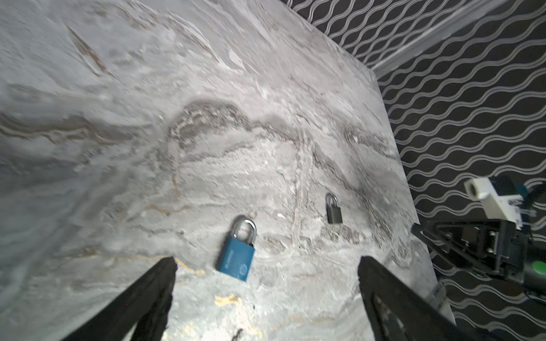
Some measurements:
quick one: x, y, z of the silver shackle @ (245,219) from the camera in cm? axes x right, y down, z forward. (-2.9, 7.1, 24.4)
